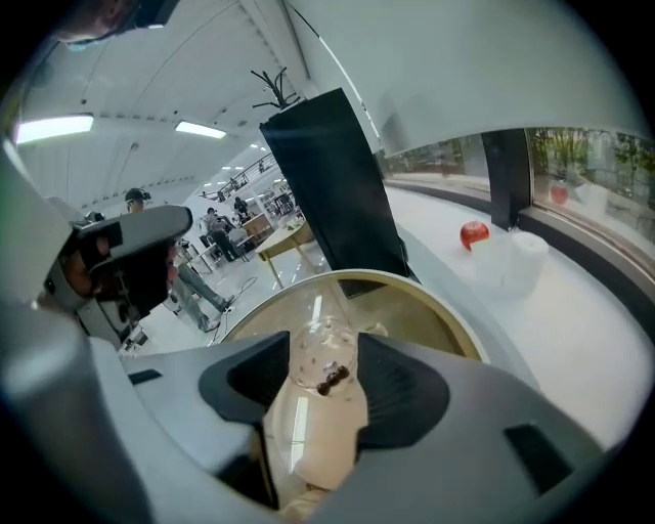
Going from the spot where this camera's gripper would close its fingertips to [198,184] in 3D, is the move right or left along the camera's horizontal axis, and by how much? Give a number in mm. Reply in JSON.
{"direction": "left", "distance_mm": 3432}

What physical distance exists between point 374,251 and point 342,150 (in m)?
0.505

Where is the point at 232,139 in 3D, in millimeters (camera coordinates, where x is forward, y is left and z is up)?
(2452, 2013, 2556)

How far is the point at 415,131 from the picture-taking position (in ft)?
1.561

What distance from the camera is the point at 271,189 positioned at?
3756mm

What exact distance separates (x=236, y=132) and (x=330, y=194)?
11.113 ft

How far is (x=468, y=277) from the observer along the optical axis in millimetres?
291

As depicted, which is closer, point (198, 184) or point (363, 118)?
point (363, 118)

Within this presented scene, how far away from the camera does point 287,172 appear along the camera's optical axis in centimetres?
60.2

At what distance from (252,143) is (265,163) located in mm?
592

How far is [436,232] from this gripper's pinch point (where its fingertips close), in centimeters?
56.8

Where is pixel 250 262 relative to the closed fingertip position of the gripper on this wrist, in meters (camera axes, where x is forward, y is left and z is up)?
(2.780, 1.548, 0.021)

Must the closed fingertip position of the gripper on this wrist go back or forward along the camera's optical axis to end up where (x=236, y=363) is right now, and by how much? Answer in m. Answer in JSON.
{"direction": "back", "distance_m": 0.059}

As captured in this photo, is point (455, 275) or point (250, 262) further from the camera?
point (250, 262)

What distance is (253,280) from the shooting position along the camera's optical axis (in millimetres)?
2059

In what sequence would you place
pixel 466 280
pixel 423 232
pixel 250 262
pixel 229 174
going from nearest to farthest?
pixel 466 280, pixel 423 232, pixel 250 262, pixel 229 174

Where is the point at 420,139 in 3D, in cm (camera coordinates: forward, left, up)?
(47.8, -37.2, 49.2)

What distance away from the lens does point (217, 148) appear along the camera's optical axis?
244.2cm

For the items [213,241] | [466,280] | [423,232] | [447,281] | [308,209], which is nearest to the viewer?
[466,280]

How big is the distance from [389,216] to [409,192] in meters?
0.463

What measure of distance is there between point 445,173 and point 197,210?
17.188 ft

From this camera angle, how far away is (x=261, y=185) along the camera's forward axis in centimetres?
367.9

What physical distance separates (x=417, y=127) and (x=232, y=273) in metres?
3.413

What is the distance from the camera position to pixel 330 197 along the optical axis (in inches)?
26.07

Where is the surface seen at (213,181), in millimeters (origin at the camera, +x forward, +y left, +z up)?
(3367, 3128, 2158)

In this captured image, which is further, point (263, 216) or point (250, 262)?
point (263, 216)

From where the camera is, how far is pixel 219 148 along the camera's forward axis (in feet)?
8.121
